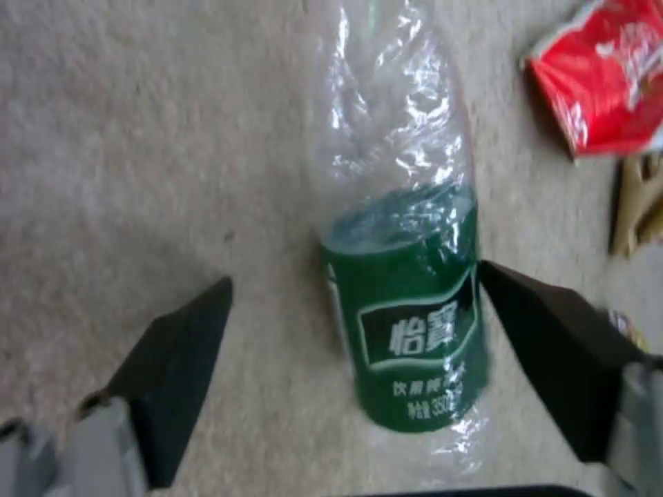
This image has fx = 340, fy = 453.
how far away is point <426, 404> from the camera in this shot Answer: approximately 0.139 m
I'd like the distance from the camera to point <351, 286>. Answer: approximately 0.134 m
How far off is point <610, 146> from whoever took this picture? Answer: approximately 0.243 m
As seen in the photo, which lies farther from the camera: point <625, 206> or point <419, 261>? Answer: point <625, 206>
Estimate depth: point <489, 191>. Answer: approximately 0.229 m
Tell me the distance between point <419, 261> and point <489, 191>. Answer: approximately 0.134 m
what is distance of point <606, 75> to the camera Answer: approximately 0.240 m
